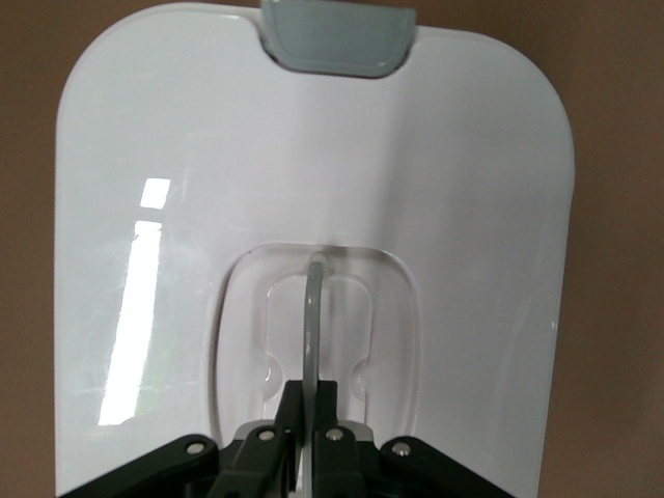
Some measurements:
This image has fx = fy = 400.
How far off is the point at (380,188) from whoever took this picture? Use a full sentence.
The camera is separated from the point at (380,188) by 9.3 in.

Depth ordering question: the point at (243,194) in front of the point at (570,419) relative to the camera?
yes

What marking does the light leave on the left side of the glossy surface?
Bright white streaks of reflection

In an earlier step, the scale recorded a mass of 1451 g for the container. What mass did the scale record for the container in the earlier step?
1451 g

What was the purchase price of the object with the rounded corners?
The photo cannot tell this

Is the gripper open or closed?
It appears closed

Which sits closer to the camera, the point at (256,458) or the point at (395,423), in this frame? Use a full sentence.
For the point at (256,458) versus the point at (395,423), closer to the camera is the point at (256,458).

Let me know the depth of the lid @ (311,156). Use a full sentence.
Relative to the camera, the lid @ (311,156) sits at a depth of 9.1 in.

